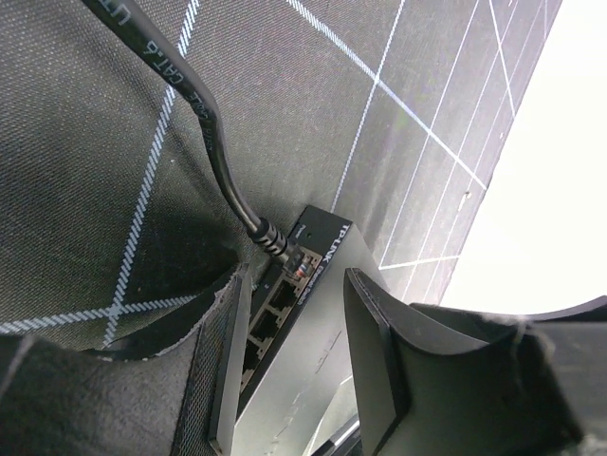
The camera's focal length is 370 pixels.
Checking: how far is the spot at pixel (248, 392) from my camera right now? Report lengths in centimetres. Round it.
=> 14 cm
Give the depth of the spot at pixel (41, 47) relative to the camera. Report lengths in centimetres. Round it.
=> 7 cm
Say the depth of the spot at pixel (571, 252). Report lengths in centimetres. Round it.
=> 55 cm
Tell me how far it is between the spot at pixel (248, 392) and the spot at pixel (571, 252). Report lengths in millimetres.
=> 583 mm
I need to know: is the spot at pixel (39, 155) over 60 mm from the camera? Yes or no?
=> Yes
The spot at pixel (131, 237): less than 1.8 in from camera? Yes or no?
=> No
